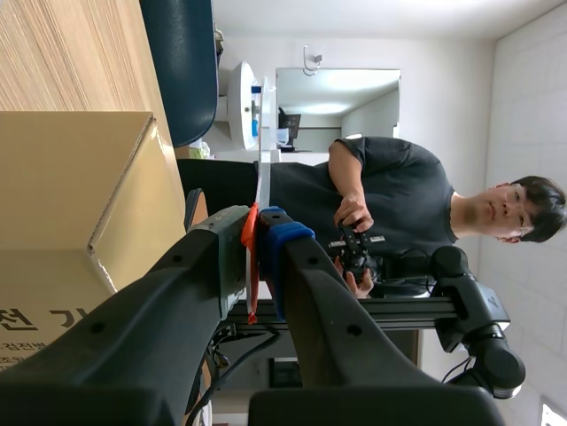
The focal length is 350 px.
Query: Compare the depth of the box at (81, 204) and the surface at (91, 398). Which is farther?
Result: the box at (81, 204)
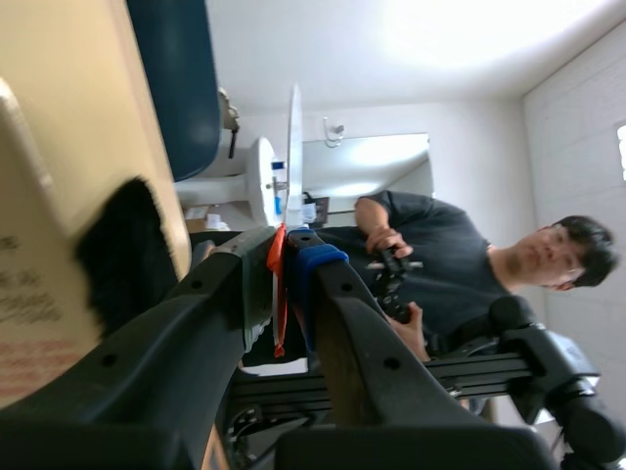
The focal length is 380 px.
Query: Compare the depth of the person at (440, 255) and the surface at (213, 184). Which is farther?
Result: the surface at (213, 184)
